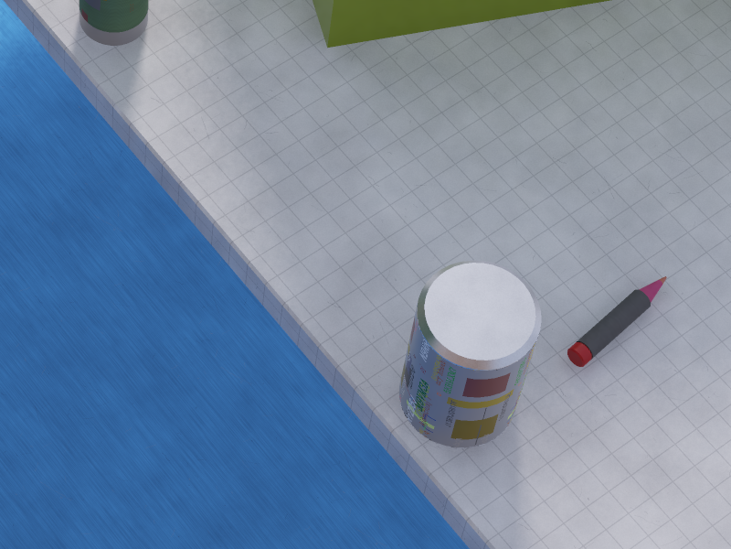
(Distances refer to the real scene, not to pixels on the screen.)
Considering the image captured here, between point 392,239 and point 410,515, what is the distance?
63.1cm

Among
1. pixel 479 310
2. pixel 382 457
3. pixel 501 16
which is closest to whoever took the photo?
pixel 479 310

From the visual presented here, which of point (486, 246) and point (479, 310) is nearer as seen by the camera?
point (479, 310)

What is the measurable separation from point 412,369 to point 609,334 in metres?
0.149

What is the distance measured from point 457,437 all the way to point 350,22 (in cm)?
31.0

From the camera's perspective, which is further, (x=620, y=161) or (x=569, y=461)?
(x=620, y=161)

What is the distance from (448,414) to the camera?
5.018 feet

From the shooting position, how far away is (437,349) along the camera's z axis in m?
1.480

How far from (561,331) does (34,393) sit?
2.507ft

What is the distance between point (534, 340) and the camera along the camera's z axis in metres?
1.489

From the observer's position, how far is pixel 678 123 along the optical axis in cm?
170.9

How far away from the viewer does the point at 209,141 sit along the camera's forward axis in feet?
5.469

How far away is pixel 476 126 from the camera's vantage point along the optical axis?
1692 mm

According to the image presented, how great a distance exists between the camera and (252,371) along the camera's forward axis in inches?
89.98

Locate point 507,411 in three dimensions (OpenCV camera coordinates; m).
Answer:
(0.086, 0.083, 1.545)

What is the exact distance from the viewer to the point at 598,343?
1601 mm

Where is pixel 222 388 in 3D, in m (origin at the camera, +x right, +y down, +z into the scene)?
(-0.128, 0.102, 2.274)

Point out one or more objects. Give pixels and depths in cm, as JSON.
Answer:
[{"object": "marker", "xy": [613, 324], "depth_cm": 160.8}]
